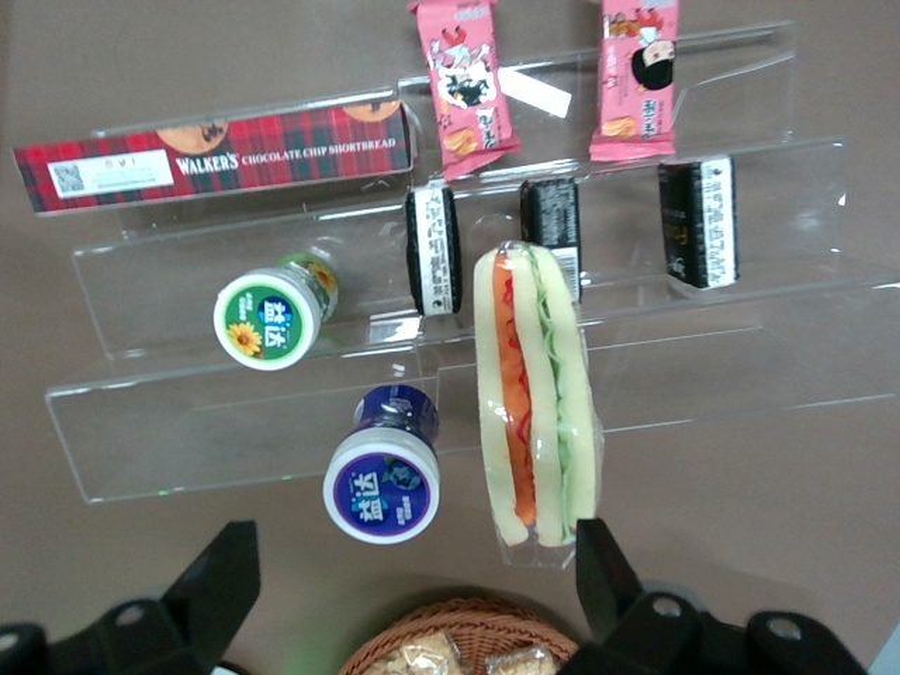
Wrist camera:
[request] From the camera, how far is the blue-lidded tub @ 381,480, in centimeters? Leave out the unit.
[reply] 25
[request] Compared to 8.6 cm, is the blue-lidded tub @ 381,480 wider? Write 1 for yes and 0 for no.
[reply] 0
